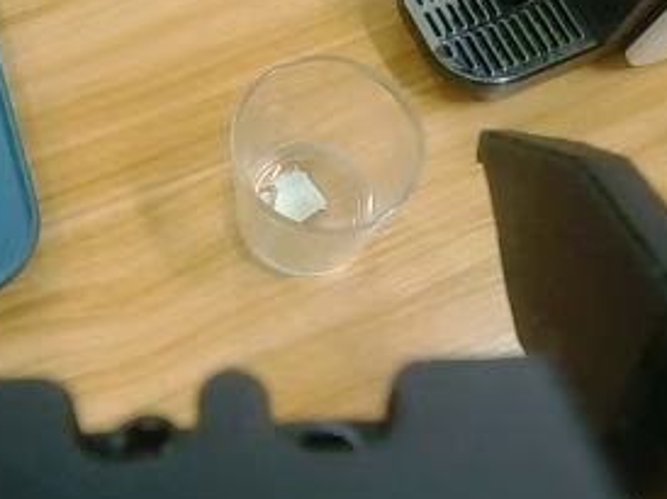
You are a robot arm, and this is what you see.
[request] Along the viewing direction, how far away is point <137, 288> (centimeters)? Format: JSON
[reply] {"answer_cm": 32.4}
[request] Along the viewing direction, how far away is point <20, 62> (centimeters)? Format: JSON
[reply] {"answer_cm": 34.4}
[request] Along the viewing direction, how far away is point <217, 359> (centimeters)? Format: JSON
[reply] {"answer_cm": 32.1}
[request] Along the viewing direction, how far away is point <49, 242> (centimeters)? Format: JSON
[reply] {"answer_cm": 32.3}
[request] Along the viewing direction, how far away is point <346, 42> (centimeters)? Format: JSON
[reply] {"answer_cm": 37.1}
